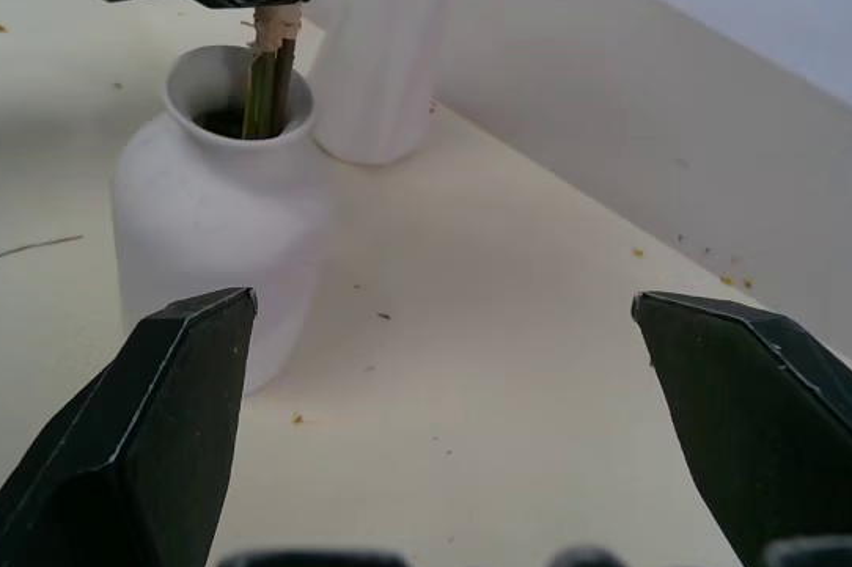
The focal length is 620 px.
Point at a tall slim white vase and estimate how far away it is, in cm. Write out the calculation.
Position in the image: (374, 69)
Edge pixels: (335, 20), (440, 40)
Size in pixels = √((440 − 335)² + (40 − 20)²) = 107 px
Real size ≈ 6.3 cm
Distance = focal length × real size / size in pixels = 620 × 6.3 / 107 = 36.5 cm
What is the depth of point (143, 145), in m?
0.194
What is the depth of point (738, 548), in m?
0.076
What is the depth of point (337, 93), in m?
0.376
